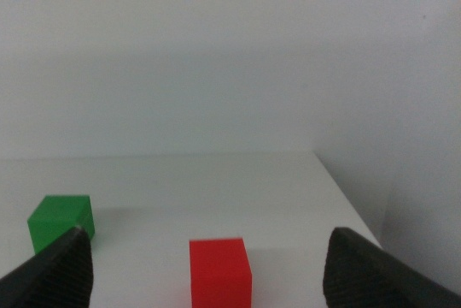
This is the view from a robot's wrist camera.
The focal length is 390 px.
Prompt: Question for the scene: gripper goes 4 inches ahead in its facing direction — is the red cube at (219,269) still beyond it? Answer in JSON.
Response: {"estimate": true}

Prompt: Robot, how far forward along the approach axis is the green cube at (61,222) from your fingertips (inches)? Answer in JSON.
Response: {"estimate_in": 9.4}

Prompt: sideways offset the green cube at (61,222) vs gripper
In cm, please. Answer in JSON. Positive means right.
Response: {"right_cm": -13.4}

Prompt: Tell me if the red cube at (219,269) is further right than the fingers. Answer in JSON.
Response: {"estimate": true}

